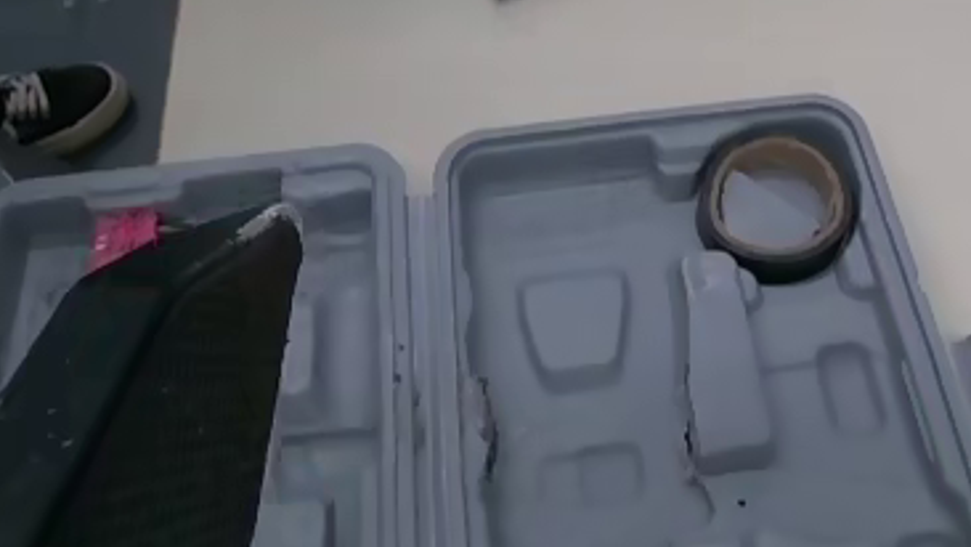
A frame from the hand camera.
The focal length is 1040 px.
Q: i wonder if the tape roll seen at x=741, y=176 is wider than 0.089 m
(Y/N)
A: N
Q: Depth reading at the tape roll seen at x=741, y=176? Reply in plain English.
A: The tape roll seen at x=741, y=176 appears at a camera distance of 0.289 m.
